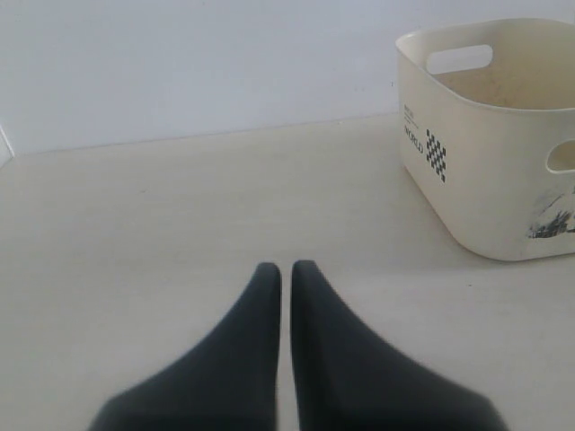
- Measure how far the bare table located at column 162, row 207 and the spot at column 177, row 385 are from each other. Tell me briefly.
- About 19.1 in apart.
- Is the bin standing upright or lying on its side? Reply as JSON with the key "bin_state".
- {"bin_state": "upright"}
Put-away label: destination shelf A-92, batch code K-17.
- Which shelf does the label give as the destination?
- The label gives shelf A-92 as the destination.
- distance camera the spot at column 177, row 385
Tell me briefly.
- Somewhere near 2.4 in.
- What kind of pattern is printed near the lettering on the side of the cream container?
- It is a small black checkered pattern.
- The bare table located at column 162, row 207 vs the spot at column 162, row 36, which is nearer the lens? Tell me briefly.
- Should be the bare table located at column 162, row 207.
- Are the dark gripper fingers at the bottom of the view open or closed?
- Nearly closed, with a narrow gap
